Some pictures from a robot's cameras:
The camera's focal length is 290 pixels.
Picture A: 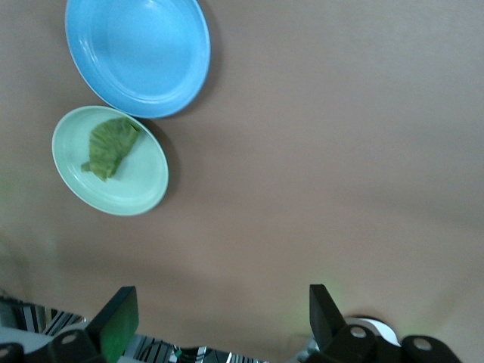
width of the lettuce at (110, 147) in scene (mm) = 64
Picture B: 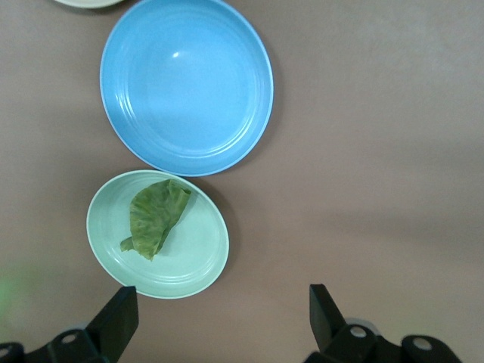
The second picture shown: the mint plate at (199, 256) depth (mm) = 413
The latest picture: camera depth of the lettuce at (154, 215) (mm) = 385
